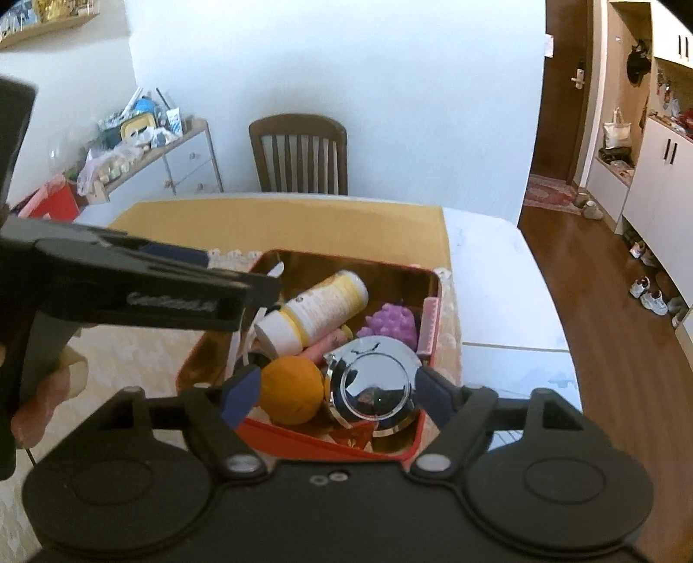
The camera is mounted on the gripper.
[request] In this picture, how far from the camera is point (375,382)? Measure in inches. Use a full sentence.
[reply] Point (375,382) has a depth from the camera of 9.0 in.
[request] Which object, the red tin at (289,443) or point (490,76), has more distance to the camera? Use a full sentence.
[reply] As for the red tin at (289,443) and point (490,76), the farther away is point (490,76).
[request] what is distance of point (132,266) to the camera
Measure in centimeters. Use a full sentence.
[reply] From the viewpoint of this photo, point (132,266) is 9.3 cm away.
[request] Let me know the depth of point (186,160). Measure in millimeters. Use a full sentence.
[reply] The camera sees point (186,160) at a depth of 1055 mm.
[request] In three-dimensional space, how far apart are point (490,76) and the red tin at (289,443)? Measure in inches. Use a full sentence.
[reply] In the real scene, point (490,76) and the red tin at (289,443) are separated by 46.6 in, point to point.
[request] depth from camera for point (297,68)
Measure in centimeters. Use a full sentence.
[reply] The distance from the camera to point (297,68) is 93.9 cm.
